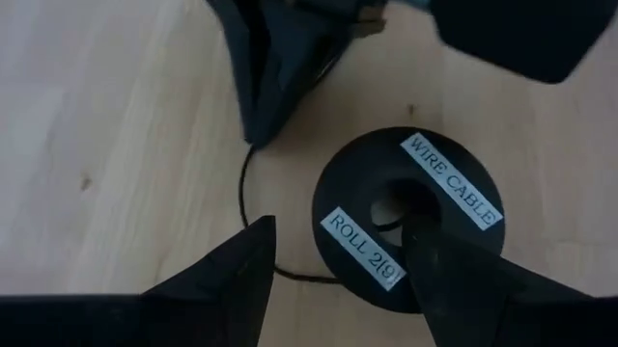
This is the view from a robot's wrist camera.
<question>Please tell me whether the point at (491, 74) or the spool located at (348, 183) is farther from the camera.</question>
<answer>The point at (491, 74)</answer>
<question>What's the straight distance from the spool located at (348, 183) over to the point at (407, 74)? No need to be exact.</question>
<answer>84 millimetres</answer>
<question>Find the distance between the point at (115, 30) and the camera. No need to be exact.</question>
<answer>192 millimetres</answer>
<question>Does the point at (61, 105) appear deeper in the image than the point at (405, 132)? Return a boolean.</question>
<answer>True</answer>
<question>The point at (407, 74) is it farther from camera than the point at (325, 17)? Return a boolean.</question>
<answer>True</answer>
